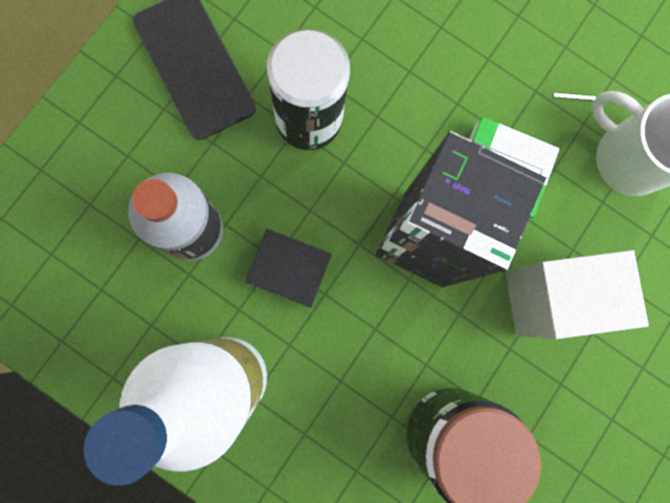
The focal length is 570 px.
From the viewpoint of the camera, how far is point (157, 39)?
56.3 centimetres

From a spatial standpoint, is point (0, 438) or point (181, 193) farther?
point (0, 438)

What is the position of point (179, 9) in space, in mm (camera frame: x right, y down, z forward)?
(-156, -242, 568)

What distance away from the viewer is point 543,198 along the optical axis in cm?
56.9

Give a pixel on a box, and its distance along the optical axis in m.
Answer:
(462, 214), 0.374 m

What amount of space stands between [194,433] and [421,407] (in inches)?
10.39

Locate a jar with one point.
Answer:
(473, 449)

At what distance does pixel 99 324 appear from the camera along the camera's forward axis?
21.01 inches

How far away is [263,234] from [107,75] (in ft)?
0.732

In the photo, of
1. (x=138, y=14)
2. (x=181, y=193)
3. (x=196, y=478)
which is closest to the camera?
(x=181, y=193)

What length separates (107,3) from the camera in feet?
4.359

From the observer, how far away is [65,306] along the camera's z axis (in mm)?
534

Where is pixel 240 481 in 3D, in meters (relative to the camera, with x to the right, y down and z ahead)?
(-0.087, 0.212, 0.522)

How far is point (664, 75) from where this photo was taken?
591 millimetres

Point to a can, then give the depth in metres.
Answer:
[308, 87], 0.445 metres

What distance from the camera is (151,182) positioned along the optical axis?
0.416 m

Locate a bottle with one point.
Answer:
(175, 217)

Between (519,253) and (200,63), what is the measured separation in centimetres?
36.8

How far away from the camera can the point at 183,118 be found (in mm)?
555

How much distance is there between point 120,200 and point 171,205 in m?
0.161

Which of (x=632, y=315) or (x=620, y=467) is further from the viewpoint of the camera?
(x=620, y=467)
